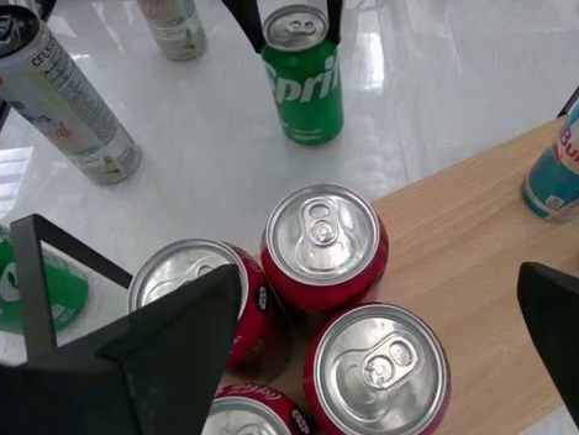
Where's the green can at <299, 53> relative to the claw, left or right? Left, that's it.
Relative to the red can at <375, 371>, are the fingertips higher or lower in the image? In the image, the fingertips appear higher than the red can at <375, 371>.
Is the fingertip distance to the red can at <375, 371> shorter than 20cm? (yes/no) yes
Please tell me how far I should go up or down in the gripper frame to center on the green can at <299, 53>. 6.8cm up relative to the gripper axis.
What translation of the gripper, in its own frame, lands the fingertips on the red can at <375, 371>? Move 0.3cm right, 6.3cm down and 4.0cm forward.
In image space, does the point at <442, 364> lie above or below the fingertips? The point at <442, 364> appears below the fingertips in the frame.
